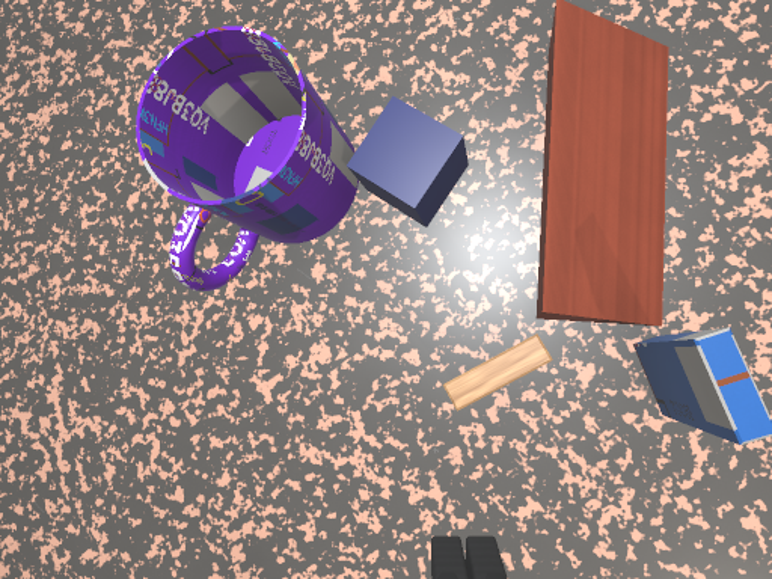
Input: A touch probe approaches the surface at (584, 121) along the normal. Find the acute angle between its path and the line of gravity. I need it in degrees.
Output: 38 degrees
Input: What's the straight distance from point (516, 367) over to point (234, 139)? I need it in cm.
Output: 19.1 centimeters
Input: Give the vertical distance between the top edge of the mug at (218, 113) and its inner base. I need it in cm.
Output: 7.8 centimeters
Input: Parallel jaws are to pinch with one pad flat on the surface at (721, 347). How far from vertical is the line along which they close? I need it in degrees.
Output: 0 degrees
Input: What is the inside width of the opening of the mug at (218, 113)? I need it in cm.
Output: 7.0 centimeters
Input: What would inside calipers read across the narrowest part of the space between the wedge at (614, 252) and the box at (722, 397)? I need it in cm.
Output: 0.5 centimeters
